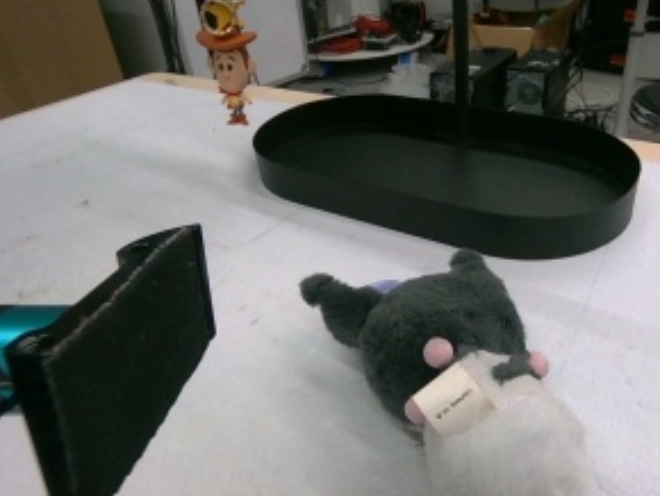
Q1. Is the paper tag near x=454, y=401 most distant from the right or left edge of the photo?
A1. left

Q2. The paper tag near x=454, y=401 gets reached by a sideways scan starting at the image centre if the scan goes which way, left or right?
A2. right

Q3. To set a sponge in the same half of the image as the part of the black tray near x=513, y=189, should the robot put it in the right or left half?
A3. right

